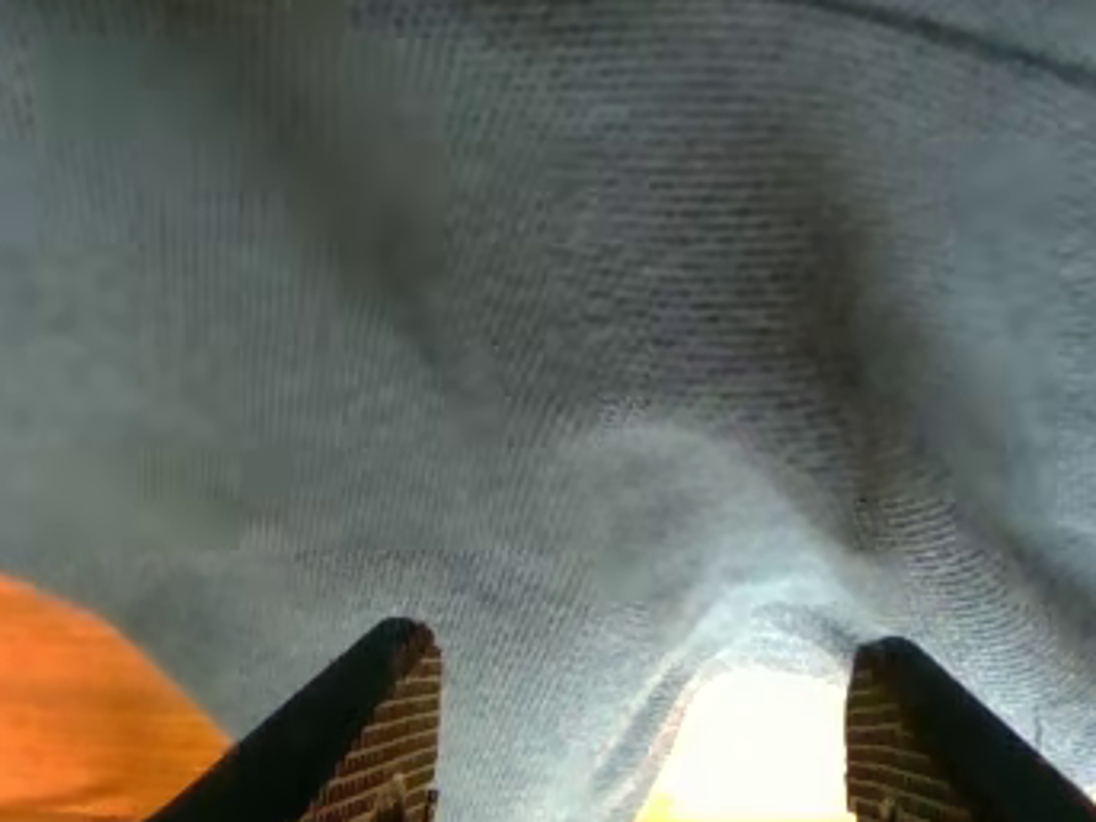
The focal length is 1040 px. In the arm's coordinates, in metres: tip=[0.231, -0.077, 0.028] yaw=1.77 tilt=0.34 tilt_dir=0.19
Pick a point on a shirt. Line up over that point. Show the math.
Shirt: pixel (583, 212)
Where the gripper would land: (647, 356)
Gap right in the image ~ -0.007 m
Gap up in the image ~ 0.020 m
Image right, in the arm's axes = (cos(yaw), sin(yaw)) = (cos(1.77), sin(1.77)) = (-0.198, 0.980)
Image up, in the arm's axes = (-sin(yaw), cos(yaw)) = (-0.980, -0.198)
Move = gap right * image right + gap up * image up = -0.007 * (-0.198, 0.980) + 0.020 * (-0.980, -0.198) = (-0.018, -0.011) m
Goal = tip + move = (0.231, -0.077) + (-0.018, -0.011) = (0.213, -0.088) m
Distance to move = sqrt((-0.018)**2 + (-0.011)**2) = 0.021 m
Lined up to begin with (within 0.02 m)? 0.021 >= 0.02, so no
